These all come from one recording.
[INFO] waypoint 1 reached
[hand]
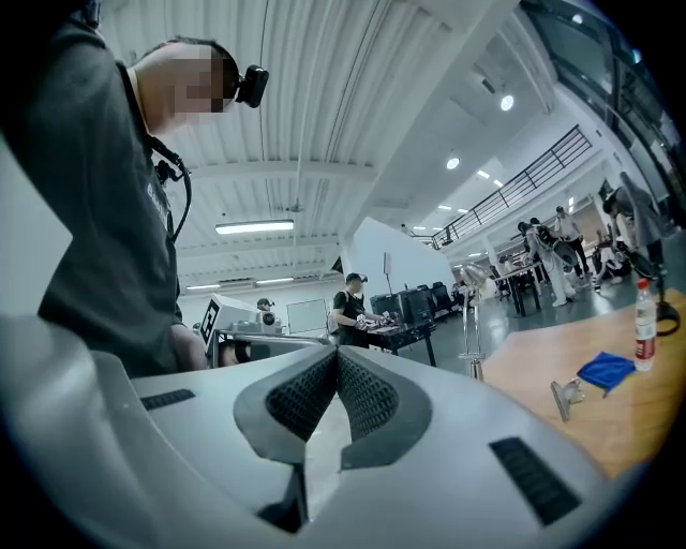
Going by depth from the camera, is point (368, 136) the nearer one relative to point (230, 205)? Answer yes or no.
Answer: Yes
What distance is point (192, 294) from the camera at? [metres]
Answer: About 3.89 metres
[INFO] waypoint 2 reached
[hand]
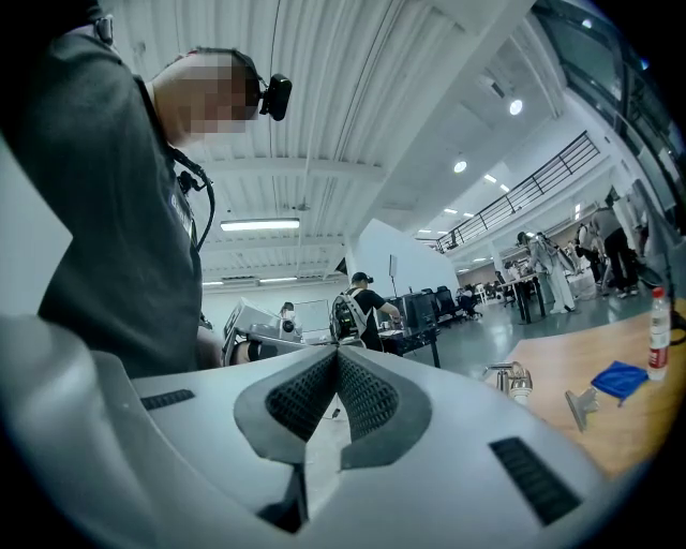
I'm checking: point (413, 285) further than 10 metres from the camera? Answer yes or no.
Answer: No
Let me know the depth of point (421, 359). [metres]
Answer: About 2.03 metres
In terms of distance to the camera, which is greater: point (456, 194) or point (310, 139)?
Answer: Point (456, 194)
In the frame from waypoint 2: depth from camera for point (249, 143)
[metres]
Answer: About 1.29 metres
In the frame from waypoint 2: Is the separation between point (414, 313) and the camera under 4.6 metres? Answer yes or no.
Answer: Yes
